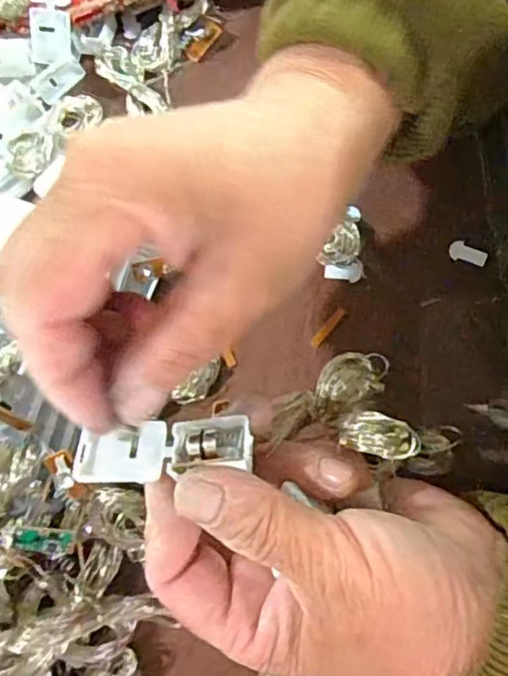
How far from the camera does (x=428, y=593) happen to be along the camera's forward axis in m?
0.18

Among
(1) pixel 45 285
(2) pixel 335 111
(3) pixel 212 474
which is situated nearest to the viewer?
(1) pixel 45 285

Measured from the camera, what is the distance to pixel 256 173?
0.15m

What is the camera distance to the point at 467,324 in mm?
271

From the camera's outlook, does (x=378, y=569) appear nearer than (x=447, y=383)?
Yes

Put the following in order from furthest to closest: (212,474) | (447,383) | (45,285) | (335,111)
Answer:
(447,383)
(212,474)
(335,111)
(45,285)

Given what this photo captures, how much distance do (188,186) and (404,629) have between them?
0.14 meters

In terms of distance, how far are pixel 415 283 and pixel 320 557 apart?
14.4 cm

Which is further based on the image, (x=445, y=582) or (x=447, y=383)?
(x=447, y=383)

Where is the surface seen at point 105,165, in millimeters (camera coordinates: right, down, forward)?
(-35, -42, 143)

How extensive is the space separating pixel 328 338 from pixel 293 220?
0.12 m

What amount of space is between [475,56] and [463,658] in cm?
18.2

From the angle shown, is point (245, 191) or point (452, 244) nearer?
point (245, 191)

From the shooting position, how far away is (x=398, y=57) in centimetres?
17.3

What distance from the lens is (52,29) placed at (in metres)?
0.31

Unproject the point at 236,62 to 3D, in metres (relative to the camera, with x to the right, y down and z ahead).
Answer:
(-0.009, -0.151, 0.315)

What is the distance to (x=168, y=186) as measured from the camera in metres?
0.15

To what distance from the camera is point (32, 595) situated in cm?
26.8

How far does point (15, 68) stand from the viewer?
315 mm

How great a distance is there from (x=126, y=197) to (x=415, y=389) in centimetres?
17.4

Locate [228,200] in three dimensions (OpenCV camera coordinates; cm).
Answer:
(-0.6, -3.6, 15.2)

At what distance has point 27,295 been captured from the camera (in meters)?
0.15

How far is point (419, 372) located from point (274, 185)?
0.15 meters
